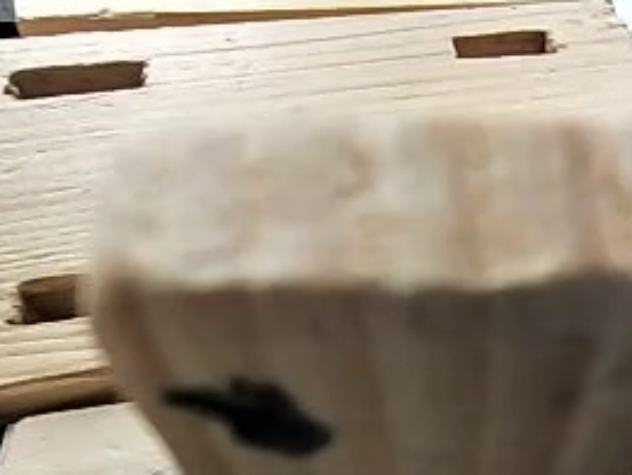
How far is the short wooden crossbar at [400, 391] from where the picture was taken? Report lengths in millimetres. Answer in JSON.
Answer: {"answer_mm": 41}
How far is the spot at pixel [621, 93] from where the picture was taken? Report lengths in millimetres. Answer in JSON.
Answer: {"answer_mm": 229}
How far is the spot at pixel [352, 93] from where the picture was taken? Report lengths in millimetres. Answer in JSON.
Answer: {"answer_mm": 228}
